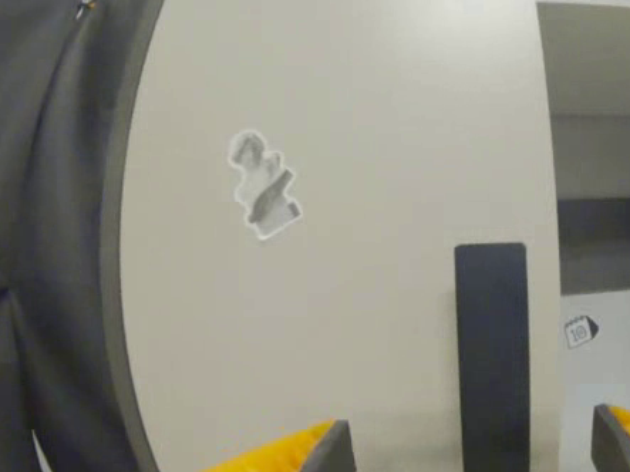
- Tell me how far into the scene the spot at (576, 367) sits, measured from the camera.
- Roughly 18.3 inches.
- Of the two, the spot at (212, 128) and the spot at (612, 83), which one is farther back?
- The spot at (612, 83).
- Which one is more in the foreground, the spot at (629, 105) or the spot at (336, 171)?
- The spot at (336, 171).
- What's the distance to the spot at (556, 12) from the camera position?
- Roughly 9.9 inches.
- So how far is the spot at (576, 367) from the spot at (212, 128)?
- Roughly 19.5 inches.
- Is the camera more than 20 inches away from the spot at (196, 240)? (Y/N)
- N.
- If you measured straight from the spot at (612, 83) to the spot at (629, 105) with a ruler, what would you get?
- Roughly 3.3 inches.
